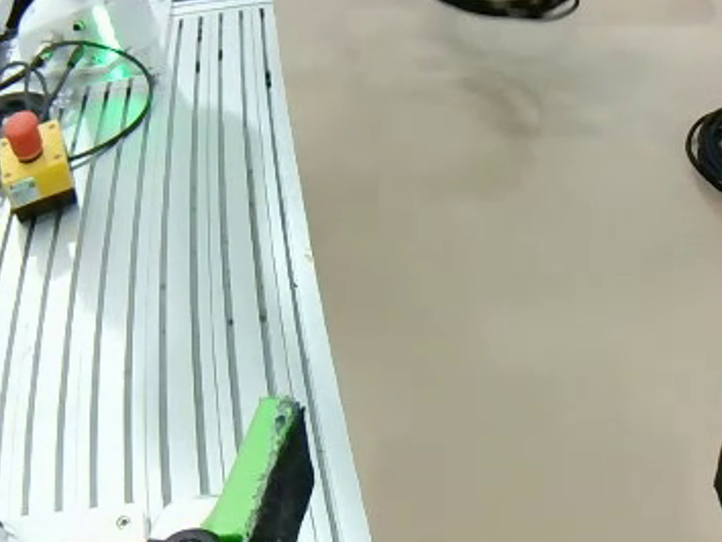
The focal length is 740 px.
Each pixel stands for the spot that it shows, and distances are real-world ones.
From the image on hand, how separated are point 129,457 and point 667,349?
0.403 meters

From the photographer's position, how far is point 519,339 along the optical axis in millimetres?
430

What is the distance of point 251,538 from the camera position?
4.13 inches

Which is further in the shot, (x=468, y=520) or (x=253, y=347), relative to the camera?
(x=253, y=347)

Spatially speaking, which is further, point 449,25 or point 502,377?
point 449,25

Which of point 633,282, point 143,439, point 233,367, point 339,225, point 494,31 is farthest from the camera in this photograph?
point 494,31

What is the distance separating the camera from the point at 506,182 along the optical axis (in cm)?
52.8

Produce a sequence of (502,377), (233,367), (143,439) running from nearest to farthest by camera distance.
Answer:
(502,377)
(143,439)
(233,367)

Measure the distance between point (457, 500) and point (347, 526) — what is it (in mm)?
168

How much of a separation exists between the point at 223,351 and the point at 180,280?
99 millimetres

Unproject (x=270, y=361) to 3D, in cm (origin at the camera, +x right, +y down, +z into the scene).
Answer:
(-7.6, 7.4, 60.4)

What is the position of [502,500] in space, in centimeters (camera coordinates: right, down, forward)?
(7.0, 11.7, 35.8)

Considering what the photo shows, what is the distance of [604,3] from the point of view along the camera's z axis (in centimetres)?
73.7

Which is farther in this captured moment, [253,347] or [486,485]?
[253,347]

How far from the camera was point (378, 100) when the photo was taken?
604 millimetres

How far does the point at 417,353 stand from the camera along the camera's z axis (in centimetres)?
42.5

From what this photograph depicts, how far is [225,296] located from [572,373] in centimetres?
34.8

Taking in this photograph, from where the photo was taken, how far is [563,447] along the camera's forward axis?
1.235 ft

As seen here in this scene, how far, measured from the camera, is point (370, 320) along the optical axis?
0.443 meters

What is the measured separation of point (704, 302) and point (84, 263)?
558 millimetres

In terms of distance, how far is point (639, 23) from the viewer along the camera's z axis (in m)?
0.706

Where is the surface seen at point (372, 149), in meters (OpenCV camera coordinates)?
(0.007, -0.092, 0.559)

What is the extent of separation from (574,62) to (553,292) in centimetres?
29.4
